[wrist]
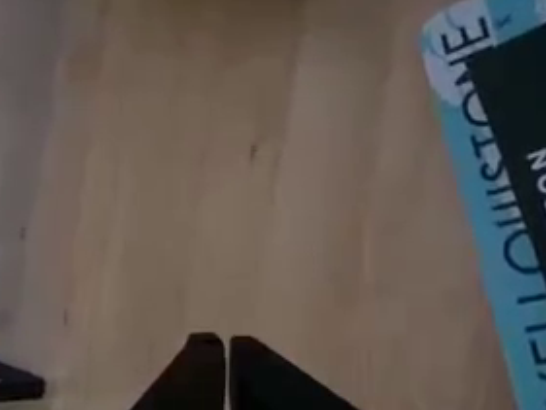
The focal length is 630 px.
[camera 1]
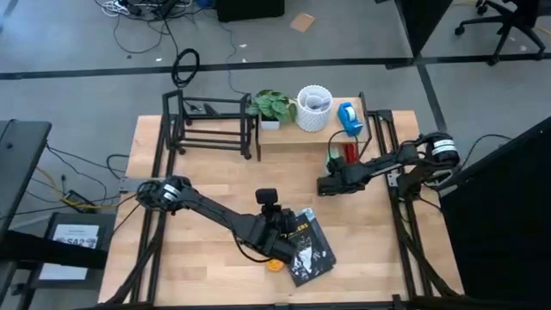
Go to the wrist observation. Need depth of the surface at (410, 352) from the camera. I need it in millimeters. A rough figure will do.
about 241 mm

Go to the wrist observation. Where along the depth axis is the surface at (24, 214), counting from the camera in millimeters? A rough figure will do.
about 376 mm

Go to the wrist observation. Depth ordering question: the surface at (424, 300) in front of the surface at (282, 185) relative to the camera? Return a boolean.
true

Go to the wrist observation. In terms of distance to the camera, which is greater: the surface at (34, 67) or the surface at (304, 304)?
the surface at (34, 67)

